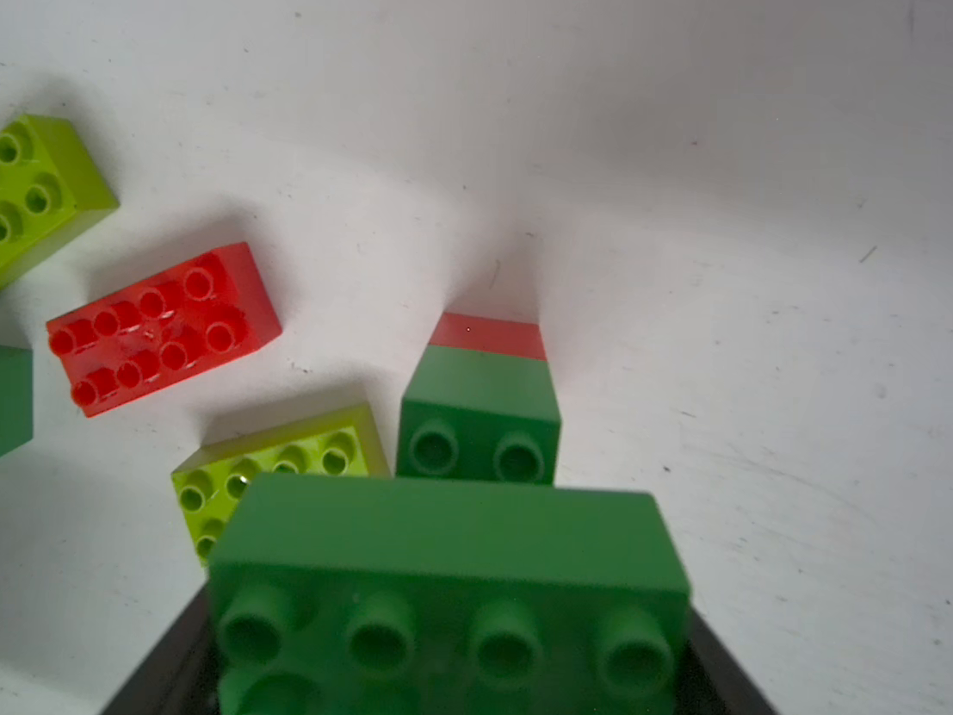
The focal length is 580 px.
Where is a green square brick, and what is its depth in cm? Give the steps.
Location: (477, 407)
Edge pixels: (401, 409), (559, 424)
Span in pixels = √((559 - 401)² + (424 - 409)²) = 159 px
Actual span ≈ 3.0 cm
Depth = focal length · actual span / span in pixels = 580 · 3.0 / 159 = 10.9 cm
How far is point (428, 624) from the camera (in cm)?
7.0
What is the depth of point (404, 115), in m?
0.18
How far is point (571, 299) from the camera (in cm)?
18.5
